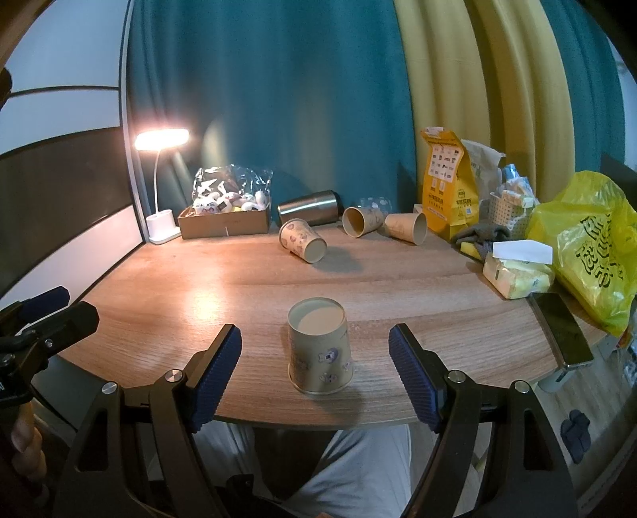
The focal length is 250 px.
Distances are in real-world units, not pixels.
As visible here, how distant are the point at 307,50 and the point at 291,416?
0.764 m

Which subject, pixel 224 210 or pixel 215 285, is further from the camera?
pixel 224 210

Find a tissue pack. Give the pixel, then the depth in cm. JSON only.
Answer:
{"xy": [517, 271], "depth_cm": 29.6}

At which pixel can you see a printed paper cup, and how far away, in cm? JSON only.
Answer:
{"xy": [320, 346], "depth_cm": 20.0}

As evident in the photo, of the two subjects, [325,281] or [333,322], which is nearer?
[333,322]

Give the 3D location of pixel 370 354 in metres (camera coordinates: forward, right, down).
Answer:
(0.267, 0.063, 0.109)

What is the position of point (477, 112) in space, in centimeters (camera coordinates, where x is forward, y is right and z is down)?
(50.7, 47.1, -43.5)

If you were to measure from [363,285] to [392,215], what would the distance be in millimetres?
223

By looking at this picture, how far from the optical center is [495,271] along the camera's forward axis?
1.088 feet

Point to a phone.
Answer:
(561,330)

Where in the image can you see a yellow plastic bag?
[589, 243]

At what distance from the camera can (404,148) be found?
62.9cm

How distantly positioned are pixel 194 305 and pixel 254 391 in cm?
20.2

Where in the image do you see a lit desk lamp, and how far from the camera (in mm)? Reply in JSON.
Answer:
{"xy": [161, 224], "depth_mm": 614}

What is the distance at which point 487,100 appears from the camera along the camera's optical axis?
0.483 metres

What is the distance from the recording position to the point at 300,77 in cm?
52.1

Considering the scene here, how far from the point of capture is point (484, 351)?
238mm

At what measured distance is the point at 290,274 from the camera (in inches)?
17.16

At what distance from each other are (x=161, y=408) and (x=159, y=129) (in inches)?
28.88

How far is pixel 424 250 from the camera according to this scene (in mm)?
486

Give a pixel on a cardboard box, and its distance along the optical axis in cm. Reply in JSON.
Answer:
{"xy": [224, 222], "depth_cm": 59.9}

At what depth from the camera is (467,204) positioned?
47.6 cm
